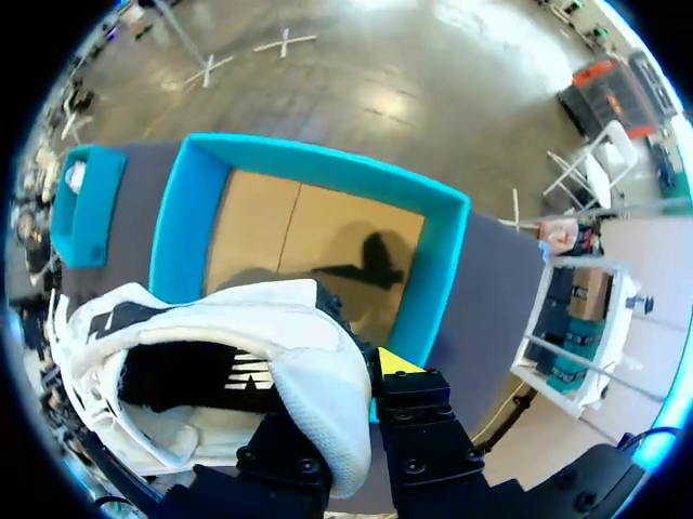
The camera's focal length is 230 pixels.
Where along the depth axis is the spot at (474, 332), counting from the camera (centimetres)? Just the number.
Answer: 39.6
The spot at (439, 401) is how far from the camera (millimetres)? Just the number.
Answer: 74
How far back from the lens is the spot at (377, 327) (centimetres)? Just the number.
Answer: 37.3
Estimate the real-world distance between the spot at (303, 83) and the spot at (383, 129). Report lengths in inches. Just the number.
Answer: 24.6
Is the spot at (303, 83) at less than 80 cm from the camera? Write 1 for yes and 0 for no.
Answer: 0
